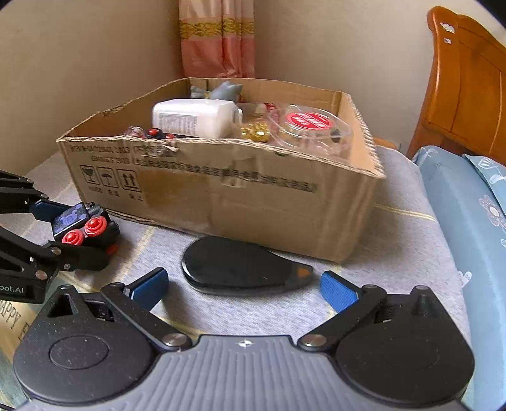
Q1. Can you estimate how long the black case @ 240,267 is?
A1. approximately 3.5 inches

